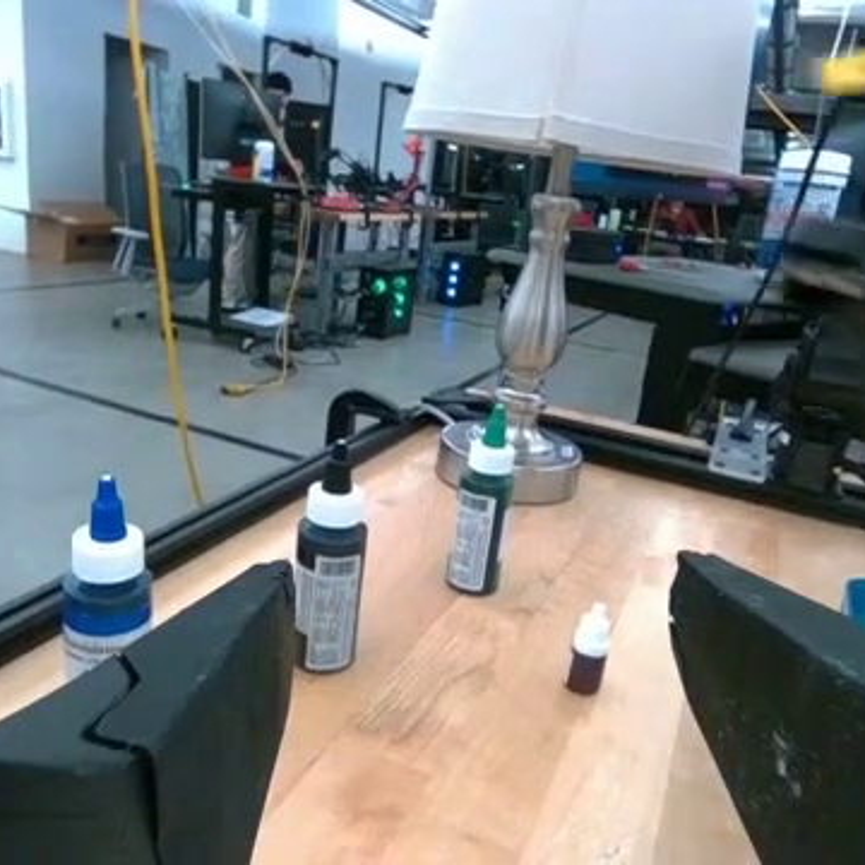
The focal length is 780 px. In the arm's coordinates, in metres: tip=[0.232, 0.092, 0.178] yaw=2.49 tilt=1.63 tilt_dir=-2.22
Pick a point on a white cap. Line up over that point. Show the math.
White cap: at (594, 633)
Going straight down, the gripper lands: below the image
Error right in the image ≈ 0.107 m
Error up in the image ≈ 0.267 m
Image right, in the arm's axes = (cos(yaw), sin(yaw)) = (cos(2.49), sin(2.49)) = (-0.795, 0.606)
Image up, in the arm's axes = (-sin(yaw), cos(yaw)) = (-0.606, -0.795)
Move = error right * image right + error up * image up = 0.107 * (-0.795, 0.606) + 0.267 * (-0.606, -0.795) = (-0.247, -0.147) m
New position = tip + move = (0.232, 0.092) + (-0.247, -0.147) = (-0.015, -0.055) m
Length of the move = sqrt((-0.247)^2 + (-0.147)^2) = 0.287 m
Already lined up (within 0.02 m)? 0.287 >= 0.02, so no
